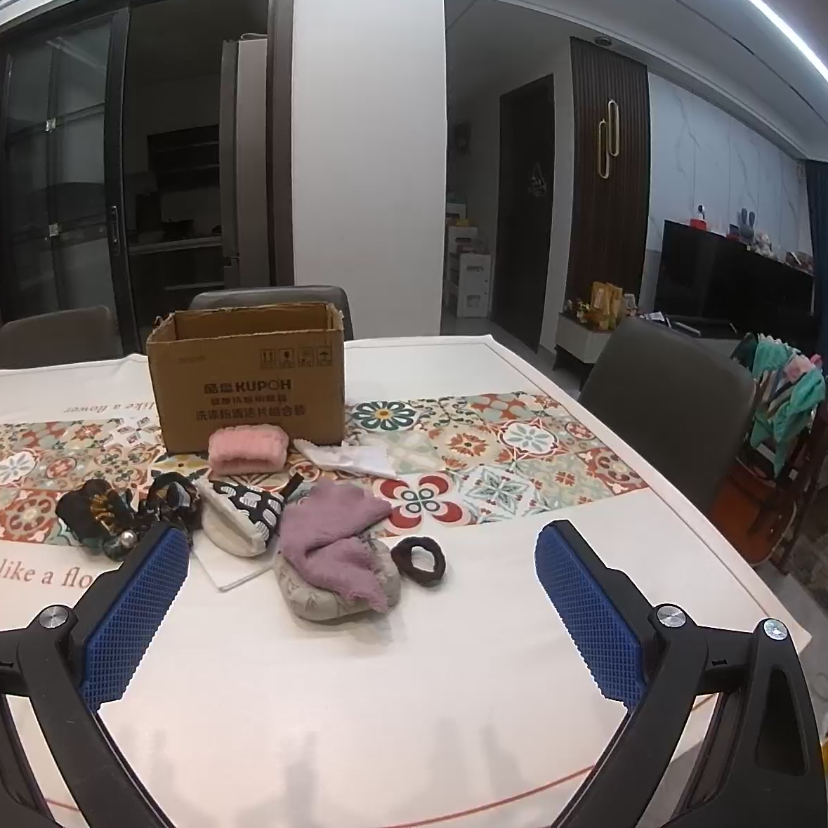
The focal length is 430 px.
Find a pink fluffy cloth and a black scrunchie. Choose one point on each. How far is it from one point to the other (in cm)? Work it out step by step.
Pink fluffy cloth: pixel (239, 449), depth ≈ 47.4 cm
Black scrunchie: pixel (403, 553), depth ≈ 36.5 cm
Offset across the image ≈ 19.2 cm
Depth offset = 47.4 - 36.5 = 10.9 cm
Straight-line distance = √(offset across the image² + depth offset²) = √(19.2² + 10.9²) = 22.1 cm
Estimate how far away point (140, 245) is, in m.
3.262
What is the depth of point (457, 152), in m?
3.835
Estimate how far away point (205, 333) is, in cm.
59.8
